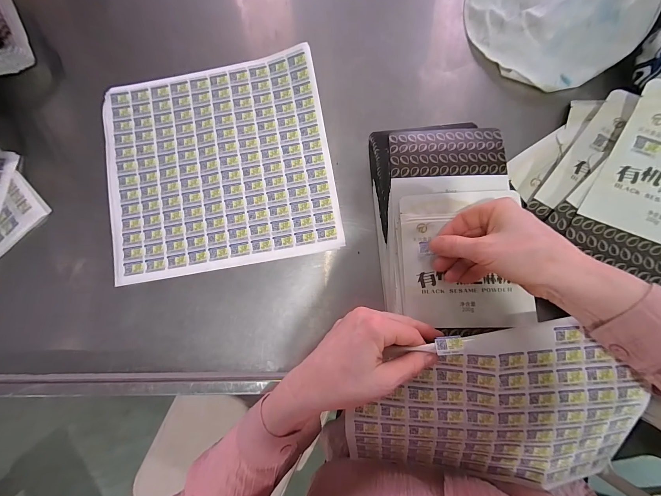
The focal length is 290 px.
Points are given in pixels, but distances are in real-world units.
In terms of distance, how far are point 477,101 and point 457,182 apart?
0.128 metres

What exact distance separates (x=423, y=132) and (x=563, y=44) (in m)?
0.207

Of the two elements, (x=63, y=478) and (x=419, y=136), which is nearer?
(x=419, y=136)

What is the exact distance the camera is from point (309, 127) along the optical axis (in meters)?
0.388

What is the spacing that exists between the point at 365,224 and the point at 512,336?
0.196 m

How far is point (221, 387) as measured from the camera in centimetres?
33.4

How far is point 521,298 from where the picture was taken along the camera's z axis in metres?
0.312

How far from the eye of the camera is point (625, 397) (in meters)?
0.271

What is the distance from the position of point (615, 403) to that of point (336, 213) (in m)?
0.341

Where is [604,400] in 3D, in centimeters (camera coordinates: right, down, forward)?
(25.9, 14.4, 27.0)

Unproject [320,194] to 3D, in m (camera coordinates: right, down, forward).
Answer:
(-0.013, -0.069, 0.373)

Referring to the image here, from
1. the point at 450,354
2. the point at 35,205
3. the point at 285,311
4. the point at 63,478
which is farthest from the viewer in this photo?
the point at 63,478

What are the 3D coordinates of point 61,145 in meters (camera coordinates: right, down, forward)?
(-0.459, -0.174, 0.501)

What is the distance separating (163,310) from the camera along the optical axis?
37.5cm

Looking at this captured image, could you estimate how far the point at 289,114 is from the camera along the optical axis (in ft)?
1.299

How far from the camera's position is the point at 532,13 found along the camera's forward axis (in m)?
0.364

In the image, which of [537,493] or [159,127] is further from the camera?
[159,127]

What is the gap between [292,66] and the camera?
0.399 meters

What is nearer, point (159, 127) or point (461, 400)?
point (461, 400)

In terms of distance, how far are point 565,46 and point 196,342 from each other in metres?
0.593

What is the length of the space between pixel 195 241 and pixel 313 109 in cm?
23.4

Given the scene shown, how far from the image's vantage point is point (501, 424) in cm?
27.8

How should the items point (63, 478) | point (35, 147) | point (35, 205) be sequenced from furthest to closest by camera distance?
point (63, 478) > point (35, 147) > point (35, 205)
